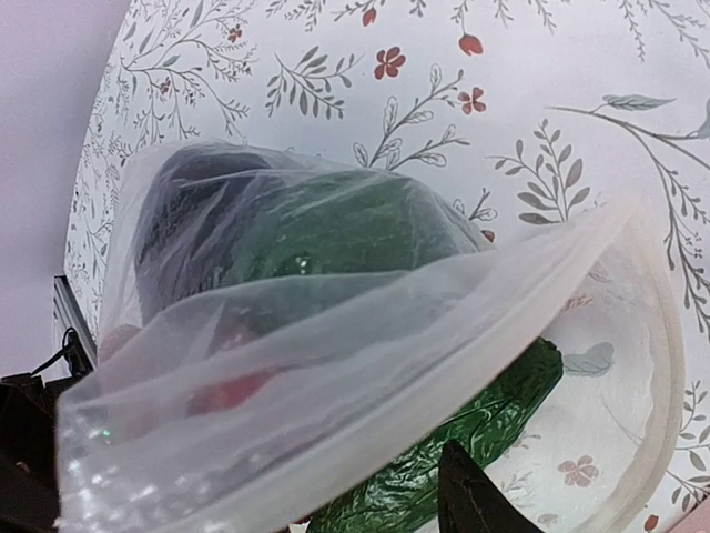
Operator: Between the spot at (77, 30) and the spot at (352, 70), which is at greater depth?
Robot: the spot at (77, 30)
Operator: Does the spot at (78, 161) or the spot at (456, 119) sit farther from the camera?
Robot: That would be the spot at (78, 161).
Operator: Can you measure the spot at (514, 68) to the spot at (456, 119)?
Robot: Approximately 3.3 centimetres.
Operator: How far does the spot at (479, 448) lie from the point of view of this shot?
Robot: I'd say 11.6 centimetres.
